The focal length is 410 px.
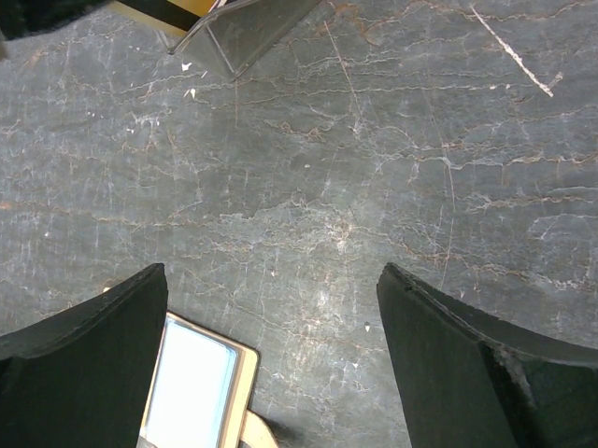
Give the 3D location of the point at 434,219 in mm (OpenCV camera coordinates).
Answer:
(75, -2, 231)

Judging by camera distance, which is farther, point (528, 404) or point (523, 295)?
point (523, 295)

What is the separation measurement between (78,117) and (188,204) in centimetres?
17.3

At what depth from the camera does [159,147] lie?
0.331 metres

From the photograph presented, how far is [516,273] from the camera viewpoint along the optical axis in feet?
0.695

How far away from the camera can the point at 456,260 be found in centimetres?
22.5

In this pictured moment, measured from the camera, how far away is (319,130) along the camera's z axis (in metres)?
0.267

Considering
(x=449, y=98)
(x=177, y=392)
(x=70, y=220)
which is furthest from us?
(x=70, y=220)

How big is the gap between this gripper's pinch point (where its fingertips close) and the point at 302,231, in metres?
0.119

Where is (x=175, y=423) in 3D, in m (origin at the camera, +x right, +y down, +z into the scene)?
(-0.093, 0.149, 0.295)

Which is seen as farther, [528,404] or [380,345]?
[380,345]

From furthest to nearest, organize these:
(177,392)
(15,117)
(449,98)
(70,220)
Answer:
1. (15,117)
2. (70,220)
3. (177,392)
4. (449,98)

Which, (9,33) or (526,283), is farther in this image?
(526,283)

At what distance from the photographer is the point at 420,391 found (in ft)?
0.351

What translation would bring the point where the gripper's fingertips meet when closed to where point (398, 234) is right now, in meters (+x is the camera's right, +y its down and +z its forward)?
(0.068, -0.011, 0.090)

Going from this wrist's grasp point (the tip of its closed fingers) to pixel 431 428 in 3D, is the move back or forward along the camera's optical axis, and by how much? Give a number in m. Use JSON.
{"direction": "back", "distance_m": 0.049}

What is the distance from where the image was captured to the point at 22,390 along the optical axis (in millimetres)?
61

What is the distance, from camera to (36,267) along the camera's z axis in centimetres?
40.0

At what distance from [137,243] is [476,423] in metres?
0.309

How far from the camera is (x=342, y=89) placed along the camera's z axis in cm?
26.1

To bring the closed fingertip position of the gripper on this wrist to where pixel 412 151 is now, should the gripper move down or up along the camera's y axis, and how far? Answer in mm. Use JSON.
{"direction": "up", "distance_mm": 59}

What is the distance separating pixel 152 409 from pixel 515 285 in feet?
0.878

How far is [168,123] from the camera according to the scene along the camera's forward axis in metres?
0.329

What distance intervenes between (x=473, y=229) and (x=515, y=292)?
0.038 metres

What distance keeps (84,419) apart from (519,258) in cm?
20.5

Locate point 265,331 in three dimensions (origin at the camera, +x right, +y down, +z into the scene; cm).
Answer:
(-2.3, 7.4, 27.4)

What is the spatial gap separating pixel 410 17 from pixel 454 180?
10.3 cm
